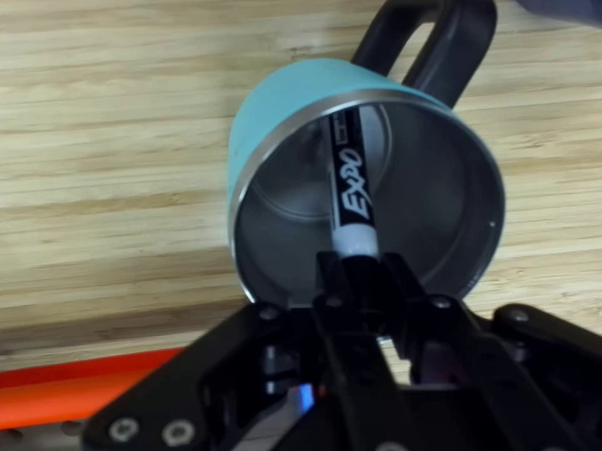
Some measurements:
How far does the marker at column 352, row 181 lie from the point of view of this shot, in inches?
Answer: Around 7 inches.
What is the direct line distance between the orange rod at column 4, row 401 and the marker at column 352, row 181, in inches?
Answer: Around 8 inches.
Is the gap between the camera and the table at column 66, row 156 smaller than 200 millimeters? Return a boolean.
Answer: False
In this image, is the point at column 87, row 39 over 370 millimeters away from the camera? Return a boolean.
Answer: False
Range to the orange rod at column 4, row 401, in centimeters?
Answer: Around 22 centimeters.
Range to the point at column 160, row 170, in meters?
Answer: Around 0.25 meters.
